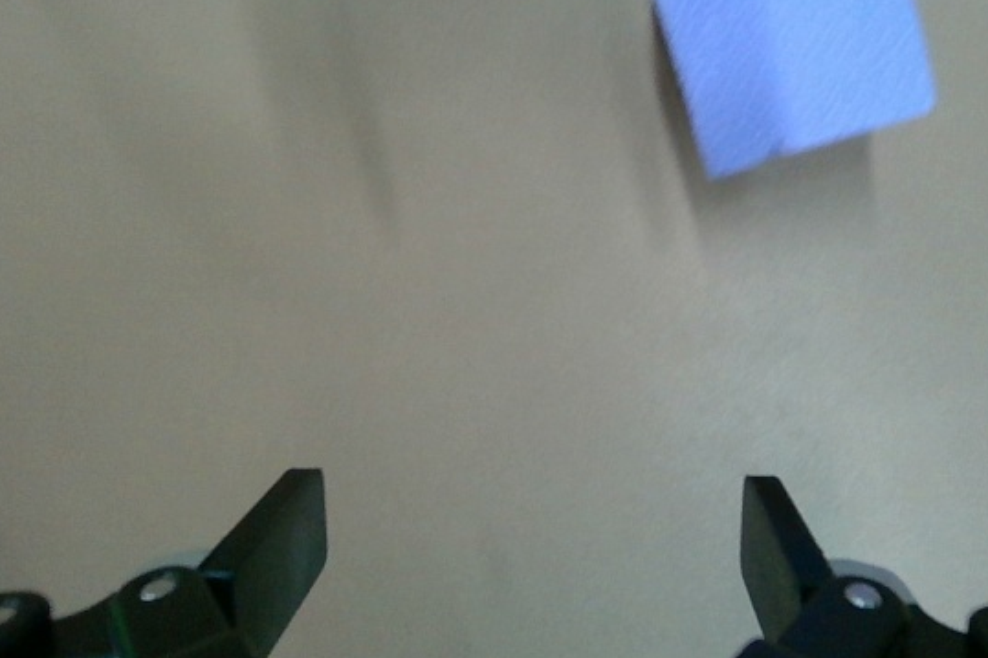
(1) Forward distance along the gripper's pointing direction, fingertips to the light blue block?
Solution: Approx. 2.1 centimeters.
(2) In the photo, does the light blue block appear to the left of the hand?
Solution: No.
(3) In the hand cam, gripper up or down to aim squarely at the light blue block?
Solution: Up.
